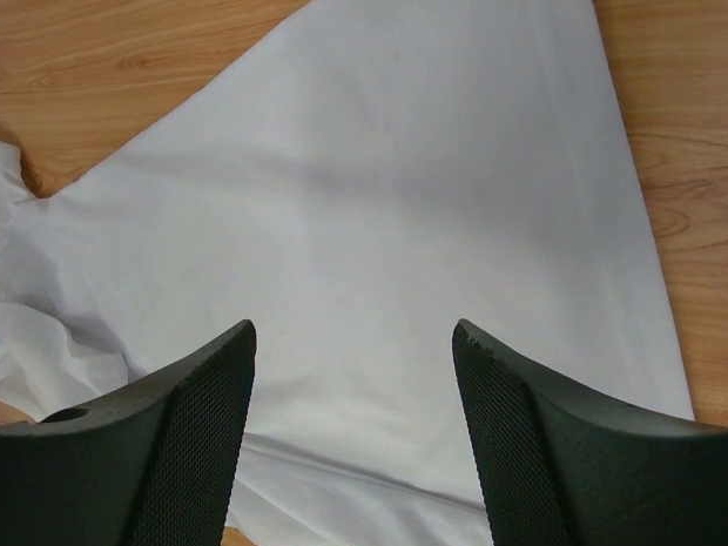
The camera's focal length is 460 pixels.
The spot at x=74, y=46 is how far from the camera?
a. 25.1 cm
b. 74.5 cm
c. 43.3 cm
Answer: a. 25.1 cm
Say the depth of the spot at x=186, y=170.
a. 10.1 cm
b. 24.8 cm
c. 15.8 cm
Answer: b. 24.8 cm
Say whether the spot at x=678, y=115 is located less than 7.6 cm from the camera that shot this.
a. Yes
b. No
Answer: b. No
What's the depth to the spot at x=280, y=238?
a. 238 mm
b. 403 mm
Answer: a. 238 mm
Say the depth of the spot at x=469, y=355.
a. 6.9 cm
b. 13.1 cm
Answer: b. 13.1 cm
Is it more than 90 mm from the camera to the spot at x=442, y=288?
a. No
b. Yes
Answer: b. Yes
